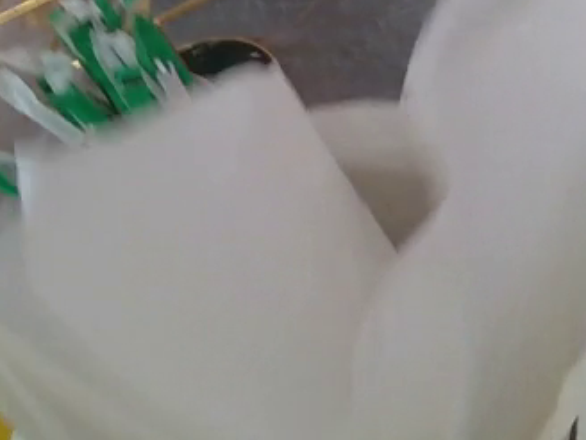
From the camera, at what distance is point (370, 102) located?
1.777 ft

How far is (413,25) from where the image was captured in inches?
22.21

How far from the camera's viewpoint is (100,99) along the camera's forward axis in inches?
14.07

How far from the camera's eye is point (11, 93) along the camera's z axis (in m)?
0.355

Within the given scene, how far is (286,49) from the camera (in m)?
0.599

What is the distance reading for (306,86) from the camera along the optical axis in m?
0.571

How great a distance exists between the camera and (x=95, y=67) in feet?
1.151
